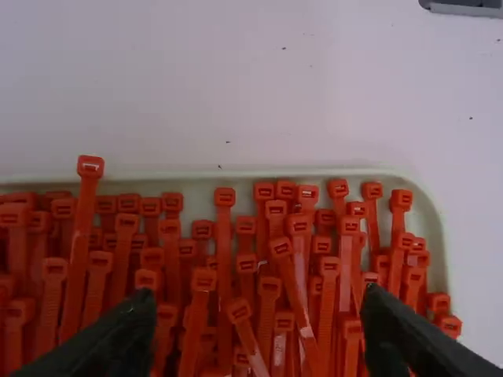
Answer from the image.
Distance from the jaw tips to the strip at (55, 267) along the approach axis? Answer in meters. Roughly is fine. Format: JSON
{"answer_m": 0.02}

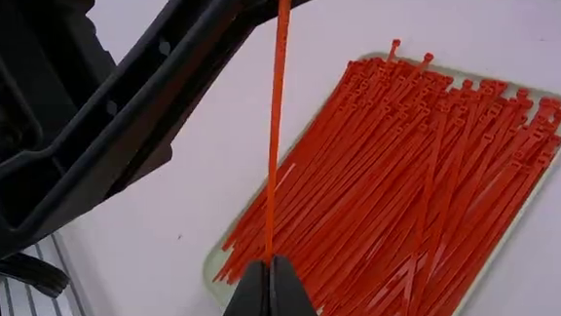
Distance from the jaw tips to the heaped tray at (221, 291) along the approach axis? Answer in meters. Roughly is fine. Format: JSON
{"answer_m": 0.26}

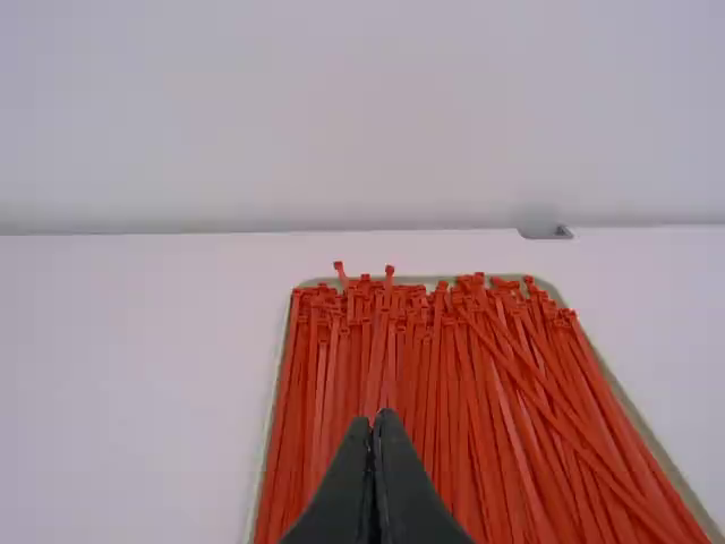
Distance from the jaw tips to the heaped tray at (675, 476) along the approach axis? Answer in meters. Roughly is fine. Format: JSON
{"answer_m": 0.13}

